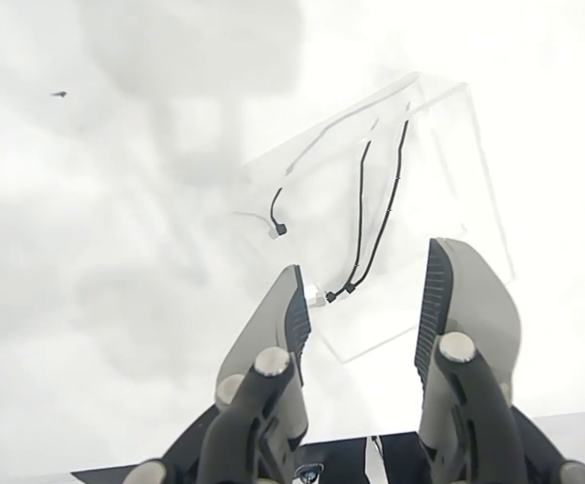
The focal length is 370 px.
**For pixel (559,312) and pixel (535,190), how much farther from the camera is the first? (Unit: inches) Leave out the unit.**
1.7

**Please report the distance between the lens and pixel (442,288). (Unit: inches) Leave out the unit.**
3.7

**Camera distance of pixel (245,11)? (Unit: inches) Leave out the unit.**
5.6

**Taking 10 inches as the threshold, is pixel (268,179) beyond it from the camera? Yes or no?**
no

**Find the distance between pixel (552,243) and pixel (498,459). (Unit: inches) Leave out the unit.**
7.3

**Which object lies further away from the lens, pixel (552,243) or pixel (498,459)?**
pixel (552,243)

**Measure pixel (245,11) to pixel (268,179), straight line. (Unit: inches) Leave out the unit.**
2.5

